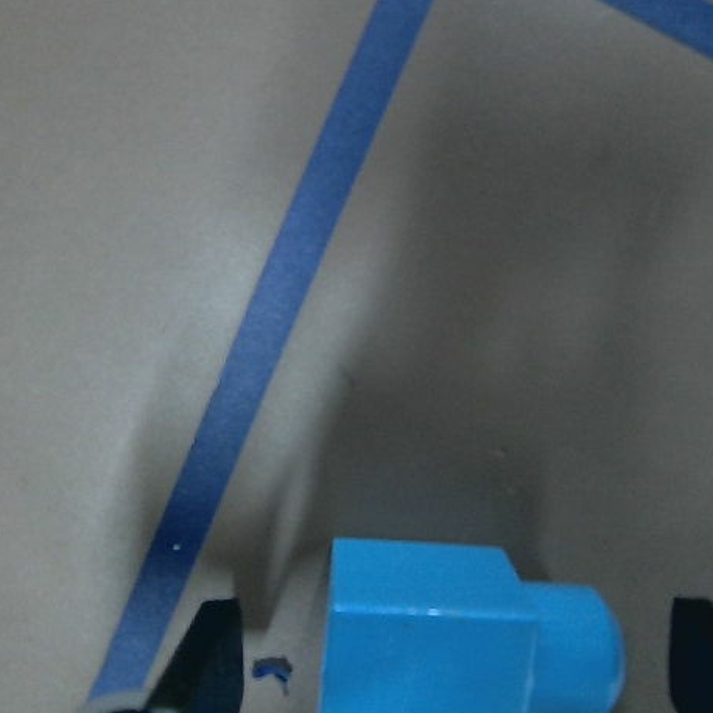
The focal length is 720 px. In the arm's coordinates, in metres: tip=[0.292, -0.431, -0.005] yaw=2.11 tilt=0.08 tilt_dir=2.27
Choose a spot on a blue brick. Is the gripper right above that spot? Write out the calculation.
Blue brick: pixel (441, 637)
Spot straight below the gripper: (461, 612)
Offset right in the image ~ -0.008 m
Offset up in the image ~ 0.010 m (measured parallel to the ground, though from here the point appears below the landing spot)
Image right, in the arm's axes = (cos(yaw), sin(yaw)) = (cos(2.11), sin(2.11)) = (-0.513, 0.858)
Image up, in the arm's axes = (-sin(yaw), cos(yaw)) = (-0.858, -0.513)
Move = offset right * image right + offset up * image up = -0.008 * (-0.513, 0.858) + 0.010 * (-0.858, -0.513) = (-0.004, -0.012) m
New position = tip + move = (0.292, -0.431) + (-0.004, -0.012) = (0.288, -0.443) m
Length of the move = sqrt((-0.004)**2 + (-0.012)**2) = 0.013 m
Lined up (within 0.02 m)? 0.013 < 0.02, so yes
